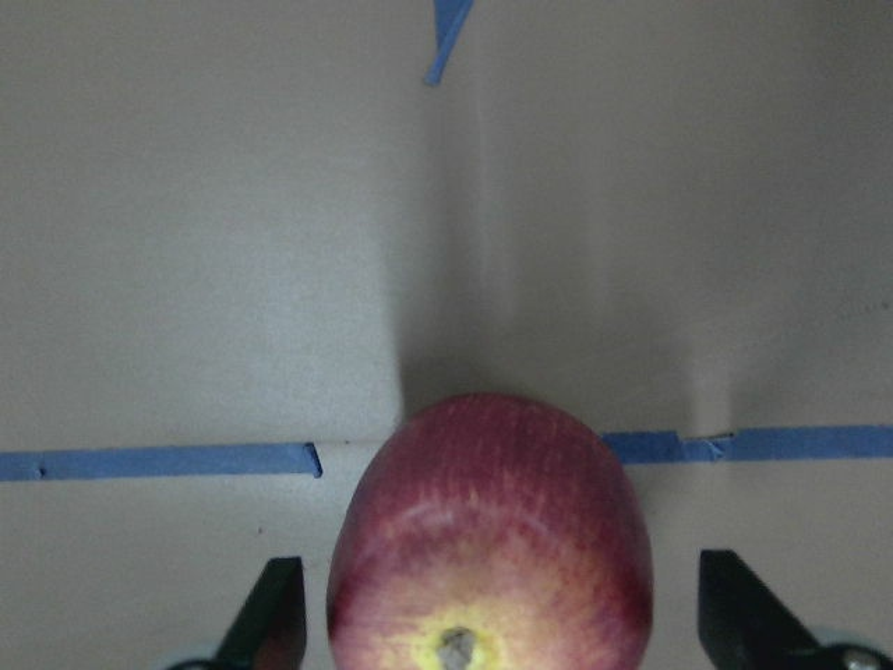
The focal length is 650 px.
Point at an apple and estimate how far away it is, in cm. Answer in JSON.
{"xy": [494, 550], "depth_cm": 12.2}
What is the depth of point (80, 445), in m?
0.197
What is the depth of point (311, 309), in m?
0.177
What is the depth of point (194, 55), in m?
0.161
